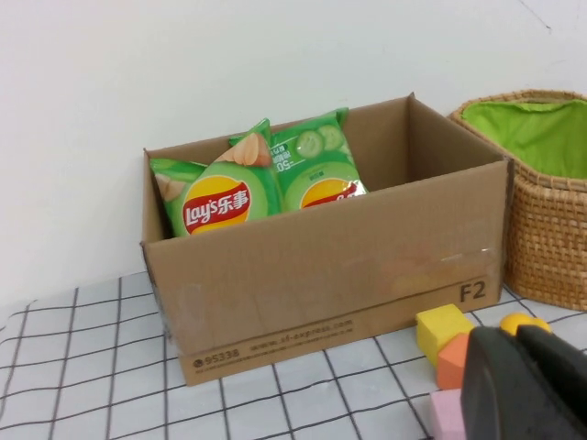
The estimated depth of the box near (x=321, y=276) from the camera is 47.4 cm.
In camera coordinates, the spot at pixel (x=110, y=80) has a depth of 55.3 cm.
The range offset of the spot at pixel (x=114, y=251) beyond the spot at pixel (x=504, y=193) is 17.8 cm.
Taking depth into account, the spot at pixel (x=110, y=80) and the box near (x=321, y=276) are 28.9 cm apart.
